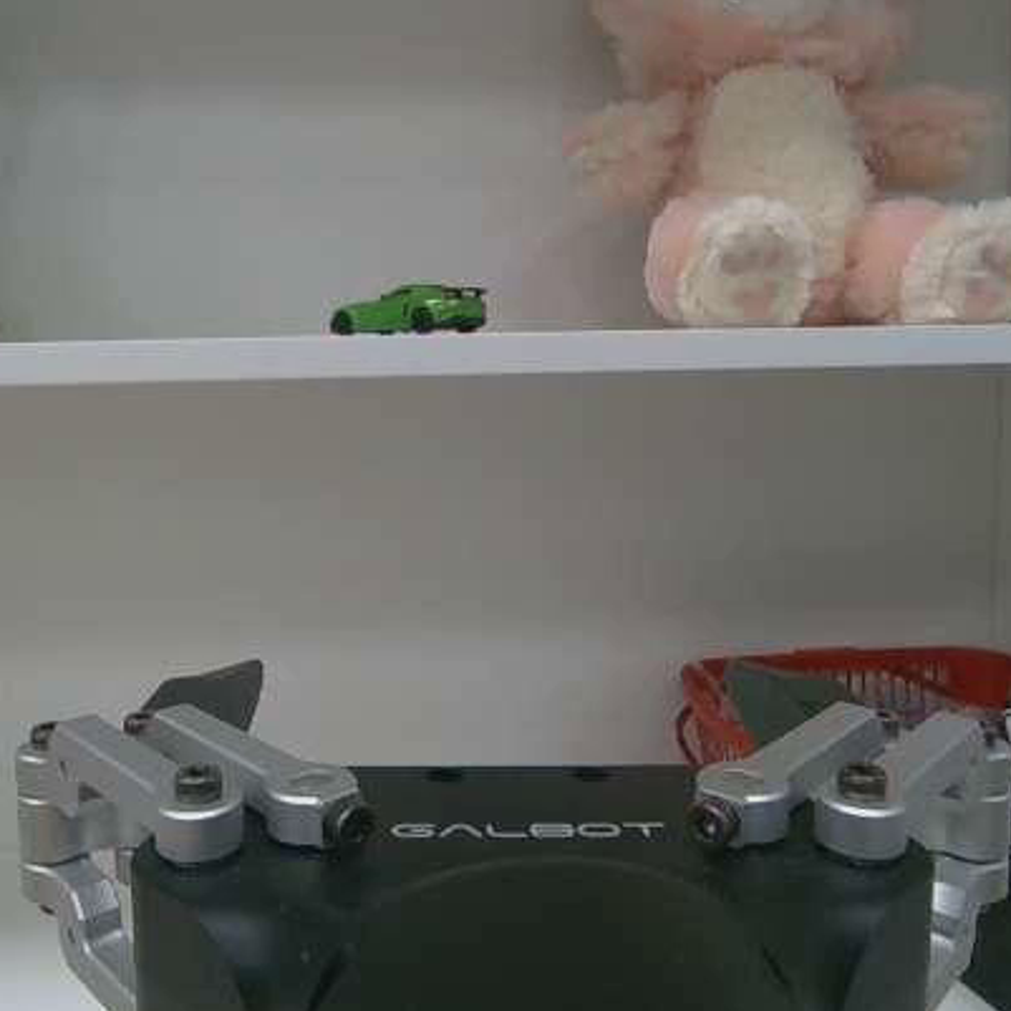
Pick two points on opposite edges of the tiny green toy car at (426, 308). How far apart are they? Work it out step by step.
Actual size ~ 7.7 cm
Edges: (336, 308), (485, 308)
Apparent size = 485 - 336 = 149 px
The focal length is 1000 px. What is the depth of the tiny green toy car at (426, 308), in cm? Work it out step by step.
Depth = focal length * actual size / apparent size = 1000 * 7.7 / 149 = 51.7 cm
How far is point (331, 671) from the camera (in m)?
0.695
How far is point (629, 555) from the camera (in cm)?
70.4
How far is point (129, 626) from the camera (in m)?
0.680
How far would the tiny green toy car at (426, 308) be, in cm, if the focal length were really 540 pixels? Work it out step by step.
Depth = focal length * actual size / apparent size = 540 * 7.7 / 149 = 27.9 cm
